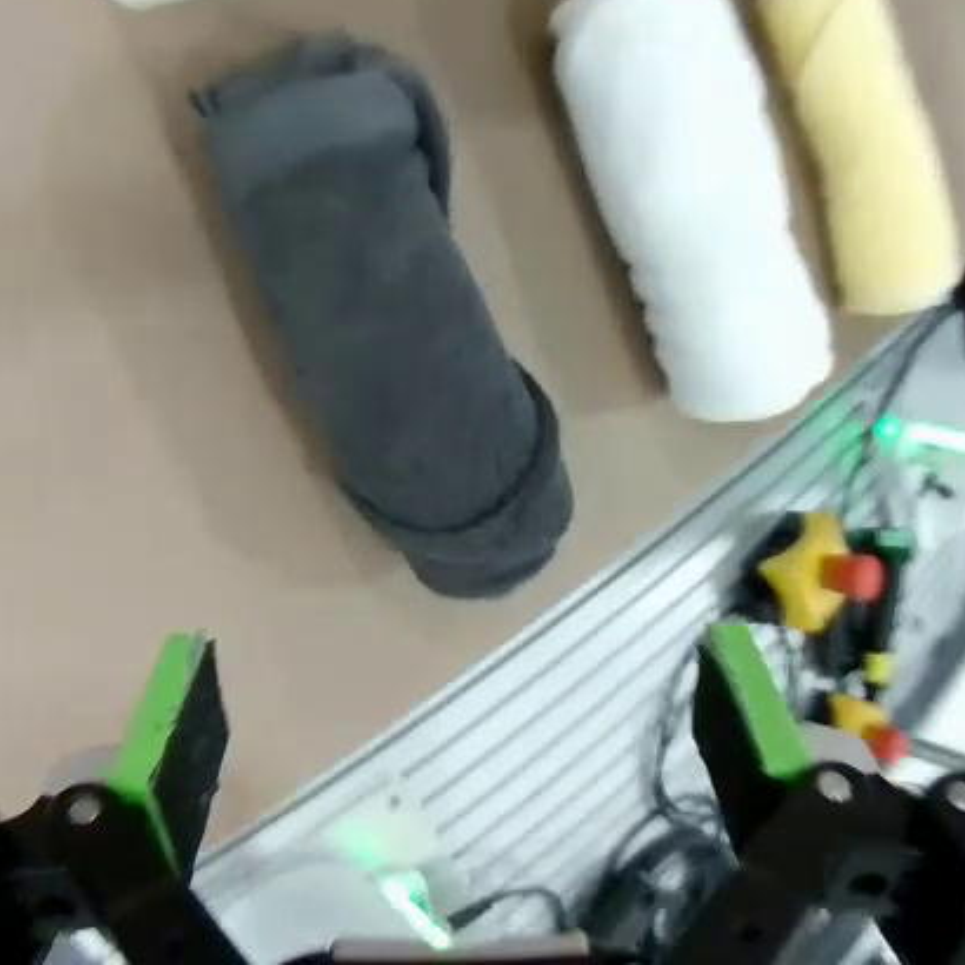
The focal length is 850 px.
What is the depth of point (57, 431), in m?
0.274
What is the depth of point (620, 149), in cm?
34.6
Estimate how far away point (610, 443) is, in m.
0.407
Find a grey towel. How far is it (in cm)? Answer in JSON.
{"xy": [389, 389], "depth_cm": 27.2}
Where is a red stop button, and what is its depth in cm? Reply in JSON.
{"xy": [834, 577], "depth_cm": 65.7}
